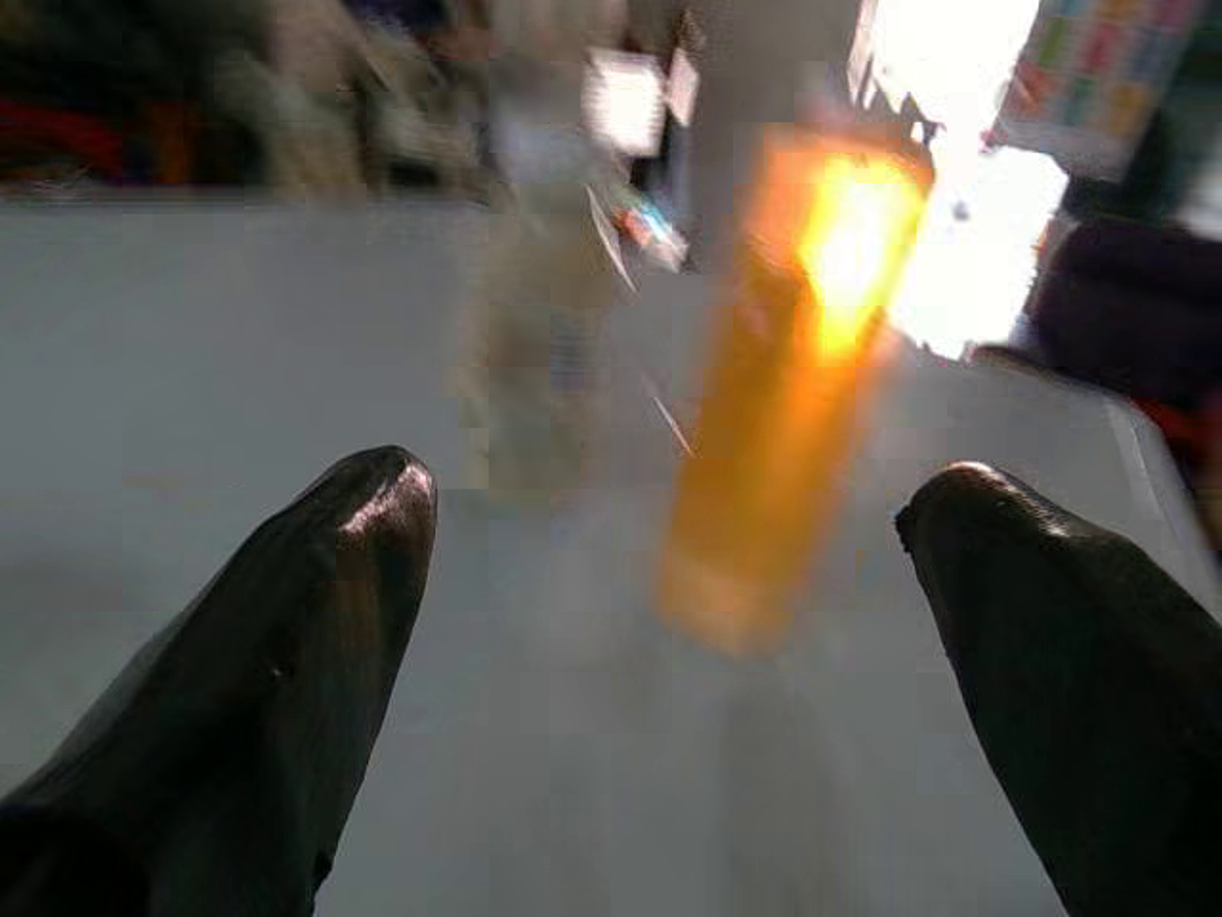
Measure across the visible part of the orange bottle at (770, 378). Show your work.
Physical size: about 4.8 cm
Edges: (710, 363), (862, 401)
Size in pixels = sqrt((862 - 710)^2 + (401 - 363)^2) = 157 px
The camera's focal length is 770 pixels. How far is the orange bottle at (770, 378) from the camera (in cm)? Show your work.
Depth = focal length * physical size / size in pixels = 770 * 4.8 / 157 = 23.5 cm
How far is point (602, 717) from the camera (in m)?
0.200
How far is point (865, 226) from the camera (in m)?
0.206
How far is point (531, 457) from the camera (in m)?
0.291
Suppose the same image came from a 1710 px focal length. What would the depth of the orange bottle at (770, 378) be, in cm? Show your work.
Depth = focal length * physical size / size in pixels = 1710 * 4.8 / 157 = 52.3 cm
